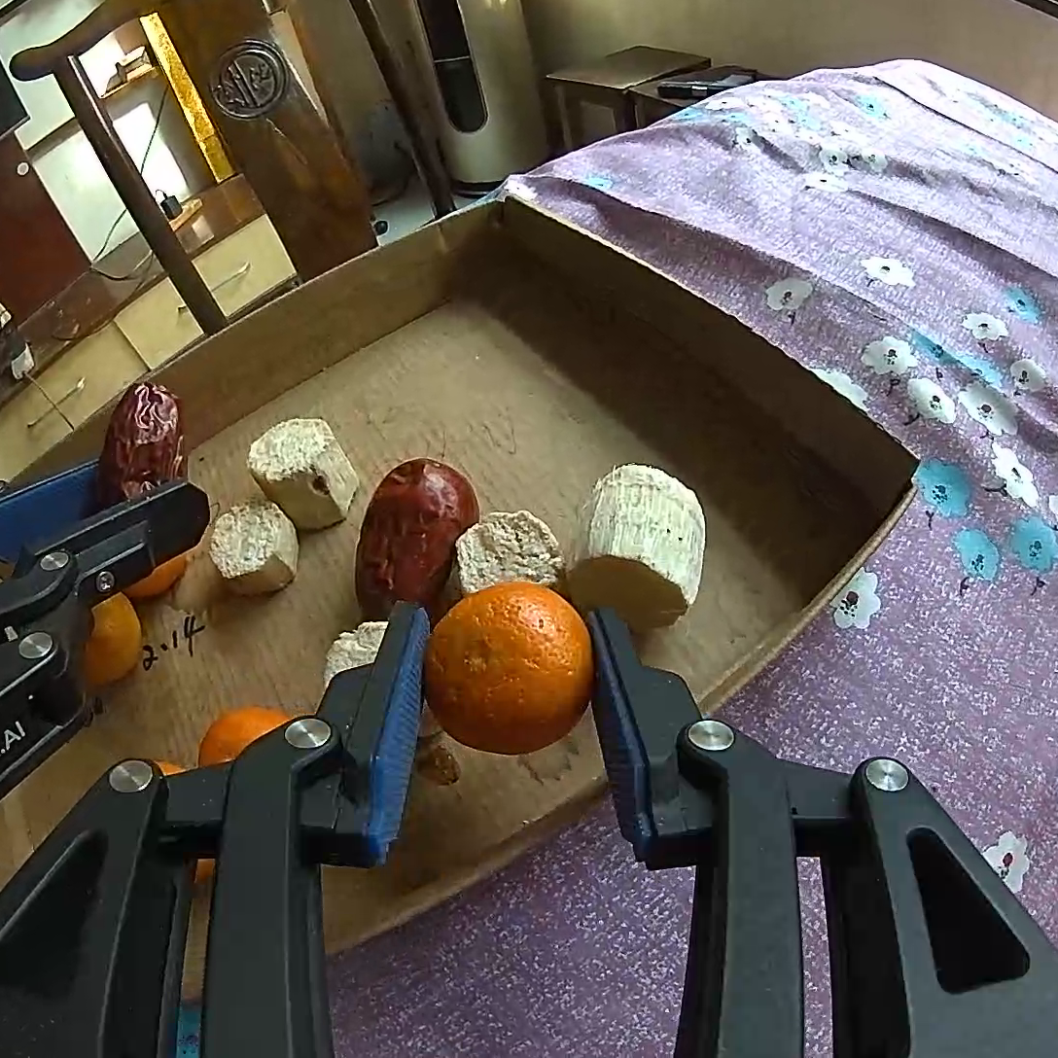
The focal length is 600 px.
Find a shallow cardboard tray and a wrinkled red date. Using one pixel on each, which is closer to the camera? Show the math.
Shallow cardboard tray: pixel (501, 344), depth ≈ 23.5 cm
Wrinkled red date: pixel (420, 511), depth ≈ 15.6 cm
Depths: 15.6 < 23.5
Closer: wrinkled red date
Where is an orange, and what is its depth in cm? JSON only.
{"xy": [507, 669], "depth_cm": 10.0}
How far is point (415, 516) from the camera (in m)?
0.156
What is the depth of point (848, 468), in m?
0.147
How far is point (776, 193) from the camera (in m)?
0.276
